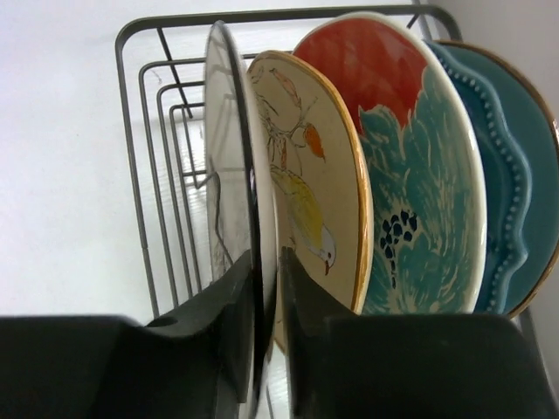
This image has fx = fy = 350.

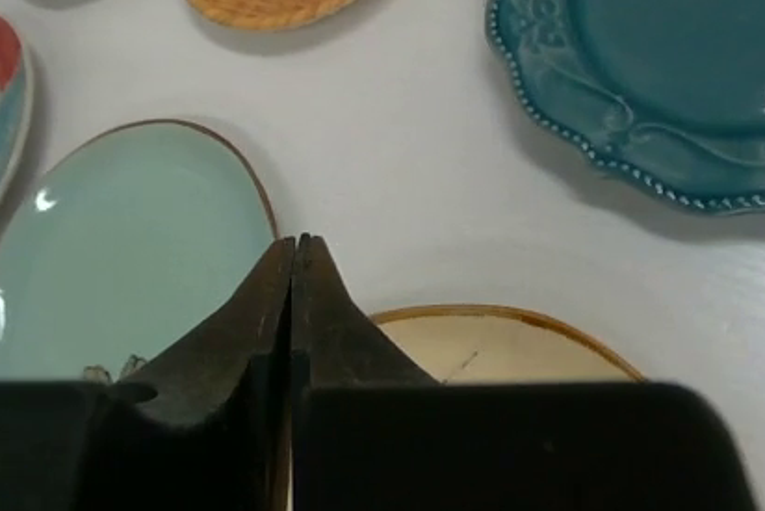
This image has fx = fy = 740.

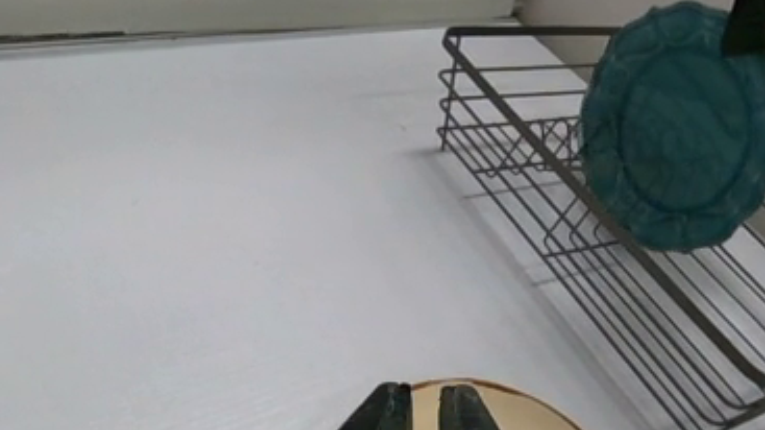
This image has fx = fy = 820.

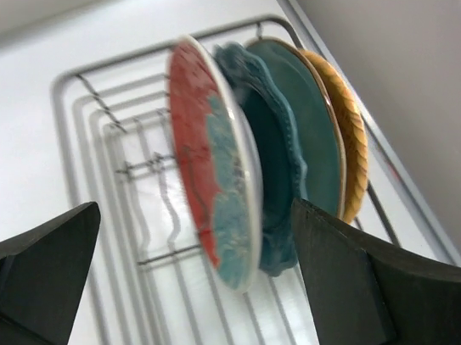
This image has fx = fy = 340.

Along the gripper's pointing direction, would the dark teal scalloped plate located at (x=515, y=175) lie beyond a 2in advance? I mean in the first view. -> no
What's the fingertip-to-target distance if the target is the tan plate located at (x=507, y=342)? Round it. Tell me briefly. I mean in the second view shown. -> Close to 6in.
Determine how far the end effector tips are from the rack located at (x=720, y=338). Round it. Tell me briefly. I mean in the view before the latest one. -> approx 16in
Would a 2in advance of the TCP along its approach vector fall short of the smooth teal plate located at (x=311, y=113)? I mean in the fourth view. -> yes
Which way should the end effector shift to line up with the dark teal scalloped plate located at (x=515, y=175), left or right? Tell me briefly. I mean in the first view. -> It's right for the dark teal scalloped plate located at (x=515, y=175).
